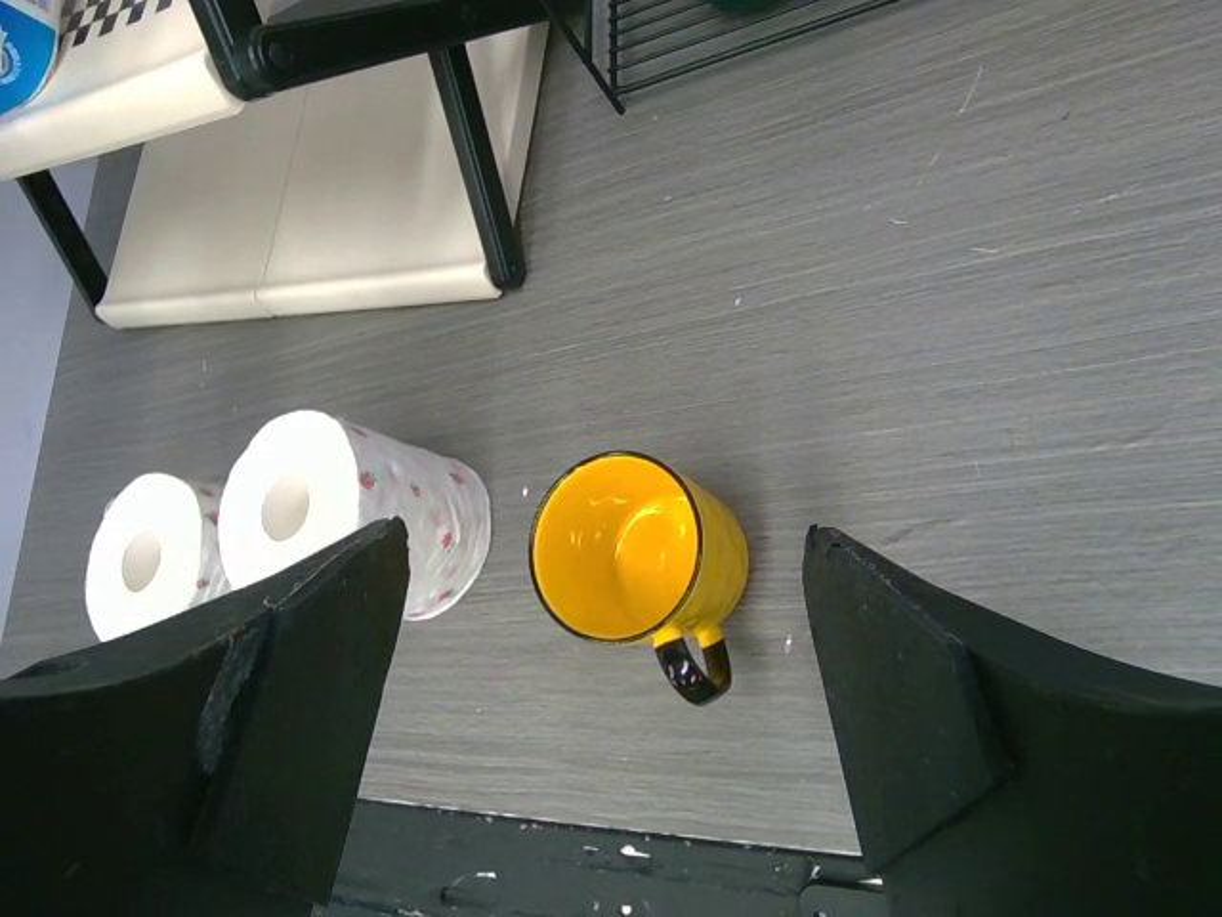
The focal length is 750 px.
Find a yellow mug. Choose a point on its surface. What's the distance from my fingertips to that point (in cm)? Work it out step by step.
Where the fingertips would meet: pixel (599, 548), depth: about 14.9 cm
Yellow mug: pixel (638, 554), depth: about 41.2 cm
Ahead = object depth - fingertip depth = 41.2 - 14.9 = 26.3 cm
Right of the fingertips: about 1.6 cm
Down from the fingertips: about 3.6 cm
Total distance = sqrt(ahead^2 + right^2 + down^2) = sqrt(26.3^2 + 1.6^2 + 3.6^2) = 26.6 cm
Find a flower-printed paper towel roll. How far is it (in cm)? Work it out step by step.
Position in the image: (316, 476)
Edges: (226, 490), (489, 539)
Size in the image = sqrt((489 - 226)^2 + (539 - 490)^2) = 268 px
True size: about 15.2 cm
Distance = focal length * true size / size in the image = 750 * 15.2 / 268 = 42.5 cm
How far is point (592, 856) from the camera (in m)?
0.40
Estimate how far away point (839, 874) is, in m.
0.35
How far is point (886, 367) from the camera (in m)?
0.39
